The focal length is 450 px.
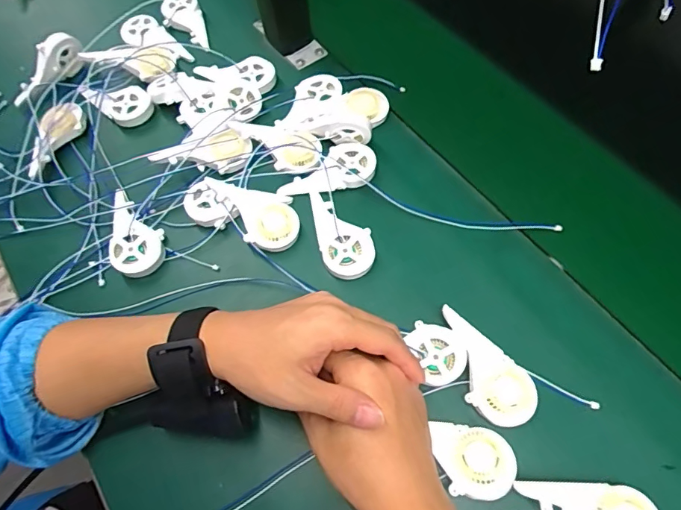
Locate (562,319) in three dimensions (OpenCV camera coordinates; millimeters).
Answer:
(178, 52, 361)

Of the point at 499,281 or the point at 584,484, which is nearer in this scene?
the point at 584,484

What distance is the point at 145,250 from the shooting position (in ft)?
1.296

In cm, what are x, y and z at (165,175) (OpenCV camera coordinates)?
(-16.3, -7.4, 41.9)

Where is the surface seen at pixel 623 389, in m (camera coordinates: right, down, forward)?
(0.209, 0.099, 0.332)

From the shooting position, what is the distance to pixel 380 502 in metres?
0.252

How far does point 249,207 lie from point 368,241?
11.3cm

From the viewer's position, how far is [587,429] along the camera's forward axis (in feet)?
1.054

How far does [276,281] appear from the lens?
0.386 meters

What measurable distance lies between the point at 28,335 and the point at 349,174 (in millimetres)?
280

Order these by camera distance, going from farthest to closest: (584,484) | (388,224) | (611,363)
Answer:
(388,224) > (611,363) > (584,484)

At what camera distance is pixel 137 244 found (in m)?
0.395

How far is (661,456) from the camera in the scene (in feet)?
1.016

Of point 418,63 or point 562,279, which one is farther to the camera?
point 418,63

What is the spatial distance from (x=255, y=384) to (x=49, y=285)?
23.6 cm

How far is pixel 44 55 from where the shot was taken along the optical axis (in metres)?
0.484

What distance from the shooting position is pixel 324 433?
280 mm

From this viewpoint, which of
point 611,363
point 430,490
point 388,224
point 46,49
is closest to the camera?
point 430,490

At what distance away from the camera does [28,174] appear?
43.5cm

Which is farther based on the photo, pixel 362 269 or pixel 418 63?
pixel 418 63

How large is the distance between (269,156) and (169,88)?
0.467ft

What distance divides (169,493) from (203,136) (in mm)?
311

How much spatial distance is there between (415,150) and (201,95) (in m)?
0.228
